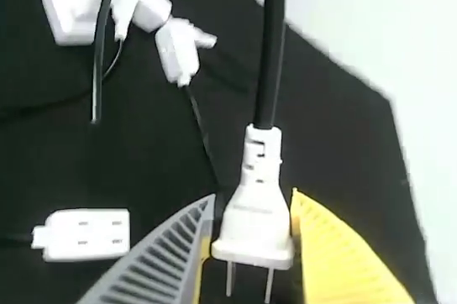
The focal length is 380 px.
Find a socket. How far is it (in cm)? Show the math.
Position in the image: (82, 235)
Opposite edges: (80, 209), (80, 260)
Size in pixels = 260 - 209 = 51 px
Actual size ≈ 3.3 cm
Depth = focal length × actual size / size in pixels = 380 × 3.3 / 51 = 24.6 cm
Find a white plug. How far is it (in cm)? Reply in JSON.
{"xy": [252, 226], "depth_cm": 11.2}
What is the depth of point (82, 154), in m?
0.280
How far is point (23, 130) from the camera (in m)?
0.257
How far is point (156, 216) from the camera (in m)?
0.307
